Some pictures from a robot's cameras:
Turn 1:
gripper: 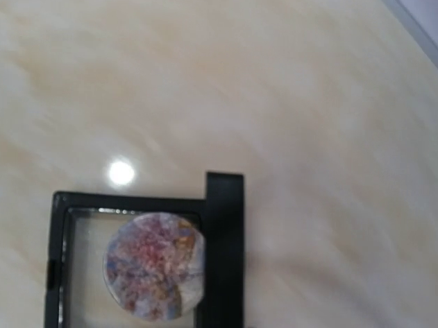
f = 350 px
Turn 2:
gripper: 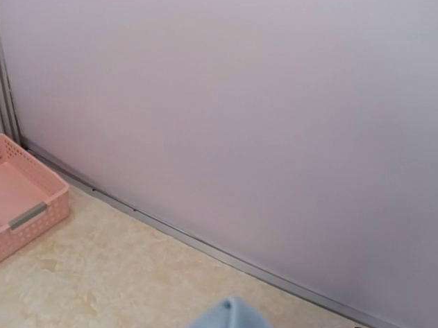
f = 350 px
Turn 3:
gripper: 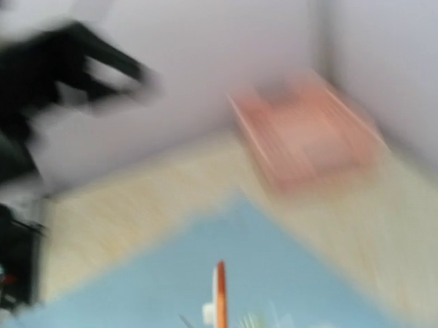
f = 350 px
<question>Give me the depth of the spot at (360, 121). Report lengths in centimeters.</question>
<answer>62.6 cm</answer>
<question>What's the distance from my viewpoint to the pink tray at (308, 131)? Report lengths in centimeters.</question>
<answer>72.2 cm</answer>
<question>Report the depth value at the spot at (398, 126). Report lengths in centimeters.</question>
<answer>67.1 cm</answer>
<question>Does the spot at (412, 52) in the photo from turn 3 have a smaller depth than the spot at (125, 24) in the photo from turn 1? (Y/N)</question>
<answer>N</answer>
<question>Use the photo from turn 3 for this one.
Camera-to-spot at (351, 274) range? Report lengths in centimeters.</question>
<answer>44.2 cm</answer>
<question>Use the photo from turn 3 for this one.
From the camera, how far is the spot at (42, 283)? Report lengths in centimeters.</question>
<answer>54.6 cm</answer>
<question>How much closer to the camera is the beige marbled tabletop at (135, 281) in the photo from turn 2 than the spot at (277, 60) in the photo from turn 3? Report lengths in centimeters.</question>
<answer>20.9 cm</answer>
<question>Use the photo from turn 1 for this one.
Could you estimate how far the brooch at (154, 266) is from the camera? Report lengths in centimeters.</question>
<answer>13.3 cm</answer>
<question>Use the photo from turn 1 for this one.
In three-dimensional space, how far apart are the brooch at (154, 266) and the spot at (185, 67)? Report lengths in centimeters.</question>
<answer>9.9 cm</answer>
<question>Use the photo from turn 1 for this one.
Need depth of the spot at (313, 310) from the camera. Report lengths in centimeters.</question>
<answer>15.8 cm</answer>
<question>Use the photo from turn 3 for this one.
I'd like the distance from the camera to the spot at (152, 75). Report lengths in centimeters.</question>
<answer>73.7 cm</answer>
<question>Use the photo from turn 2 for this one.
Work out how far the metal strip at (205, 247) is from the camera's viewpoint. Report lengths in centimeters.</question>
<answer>70.2 cm</answer>
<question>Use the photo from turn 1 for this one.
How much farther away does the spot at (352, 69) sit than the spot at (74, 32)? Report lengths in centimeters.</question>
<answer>2.6 cm</answer>
